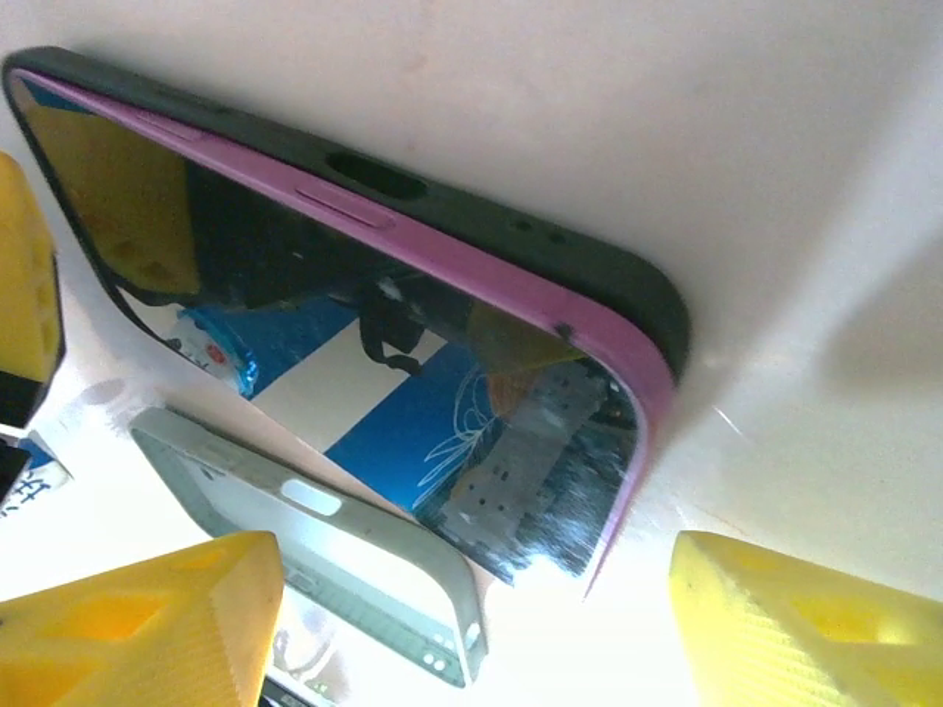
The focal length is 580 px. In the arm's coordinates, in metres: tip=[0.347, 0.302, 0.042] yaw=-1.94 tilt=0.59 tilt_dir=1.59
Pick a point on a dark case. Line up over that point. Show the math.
Dark case: pixel (485, 220)
Where the gripper would land: (552, 450)
Offset right in the picture ≈ -0.012 m
Offset up in the picture ≈ 0.048 m
Picture right, in the arm's axes = (cos(yaw), sin(yaw)) = (cos(-1.94), sin(-1.94)) = (-0.361, -0.933)
Picture up, in the arm's axes = (-sin(yaw), cos(yaw)) = (0.933, -0.361)
Move = offset right × picture right + offset up × picture up = -0.012 × (-0.361, -0.933) + 0.048 × (0.933, -0.361) = (0.049, -0.006) m
Target = tip + move = (0.347, 0.302) + (0.049, -0.006) = (0.396, 0.296) m
Length of the move = √(0.049² + (-0.006)²) = 0.049 m
Lined up before the move (within 0.02 m)? 0.049 ≥ 0.02, so no
